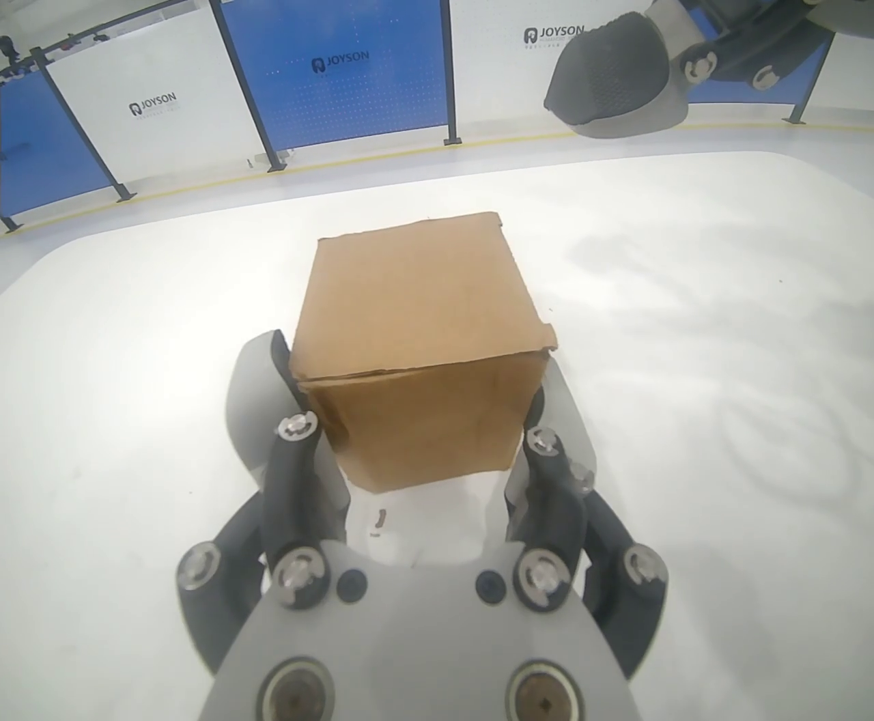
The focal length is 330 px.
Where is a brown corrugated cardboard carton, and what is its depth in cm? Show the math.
Pixel: (423, 346)
Endpoints: (294, 375), (552, 329)
Size in the image = √((552 − 294)² + (375 − 329)²) = 262 px
Physical size ≈ 7.5 cm
Depth = focal length × physical size / size in the image = 330 × 7.5 / 262 = 9.4 cm
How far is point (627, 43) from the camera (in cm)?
9.9
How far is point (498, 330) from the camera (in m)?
0.10
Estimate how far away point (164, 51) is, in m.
2.12
